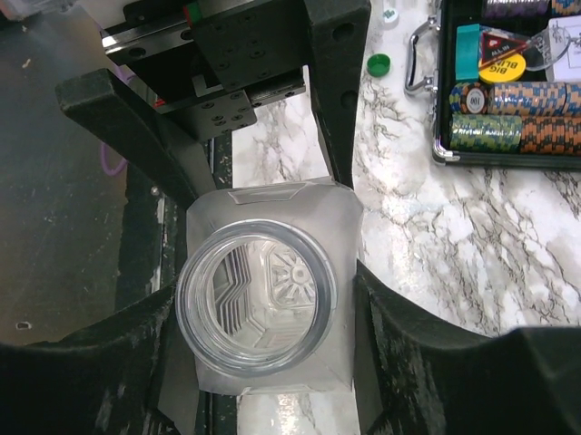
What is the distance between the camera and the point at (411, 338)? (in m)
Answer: Looks like 0.067 meters.
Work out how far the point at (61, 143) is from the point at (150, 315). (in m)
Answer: ~0.600 meters
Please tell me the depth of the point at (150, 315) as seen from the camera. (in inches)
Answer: Approximately 3.5 inches.
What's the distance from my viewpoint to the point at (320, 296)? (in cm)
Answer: Estimated at 11.6 centimeters.
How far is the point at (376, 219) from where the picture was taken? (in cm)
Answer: 41.1 centimeters or so.
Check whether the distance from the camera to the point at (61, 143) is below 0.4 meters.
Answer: No
